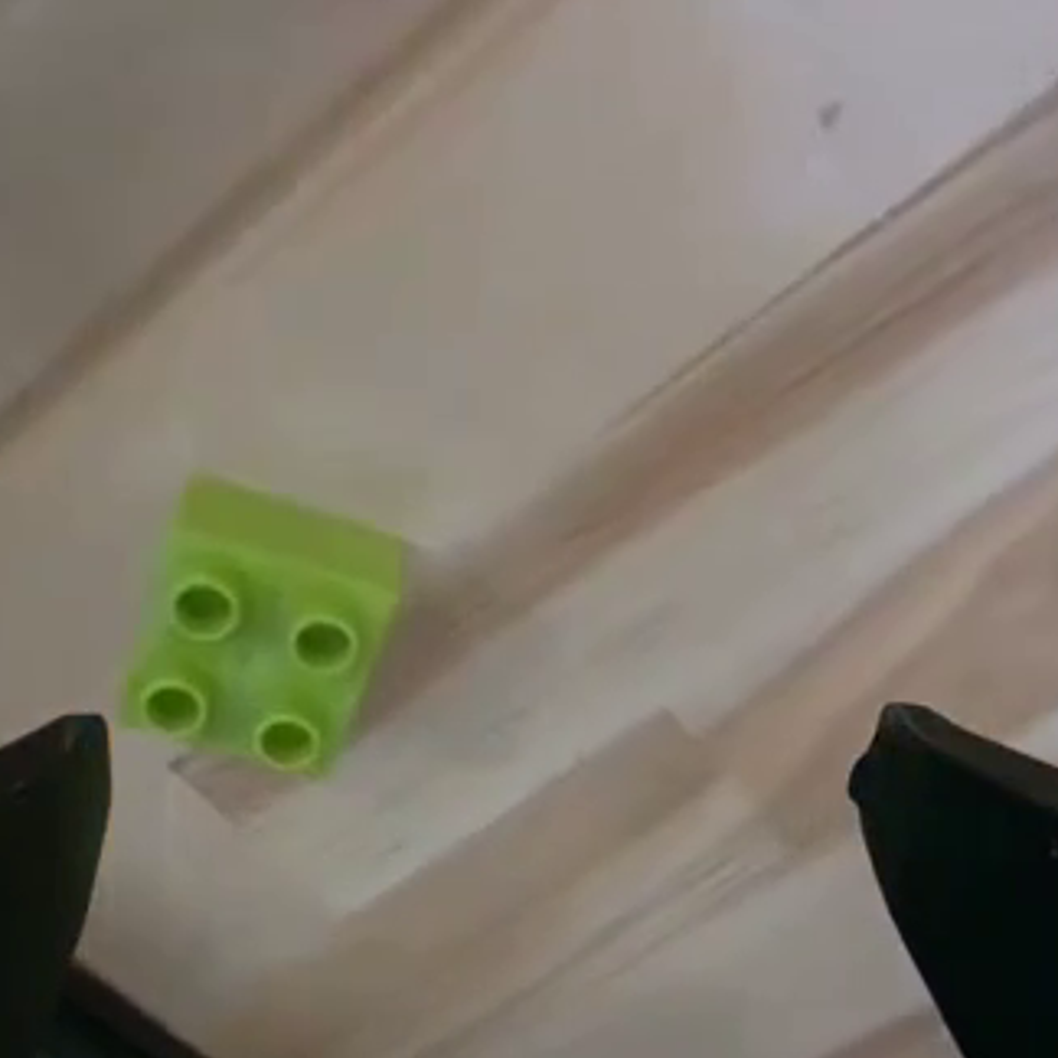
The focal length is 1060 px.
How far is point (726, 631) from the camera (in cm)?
16.2
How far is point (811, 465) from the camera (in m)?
0.150
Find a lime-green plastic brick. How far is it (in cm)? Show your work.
Pixel: (279, 592)
Opposite edges: (226, 751), (303, 509)
Size in pixels = sqrt((303 - 226)^2 + (751 - 509)^2) = 254 px
Physical size: about 3.5 cm
Distance = focal length * physical size / size in pixels = 1060 * 3.5 / 254 = 14.6 cm
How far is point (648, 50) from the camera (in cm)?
12.7
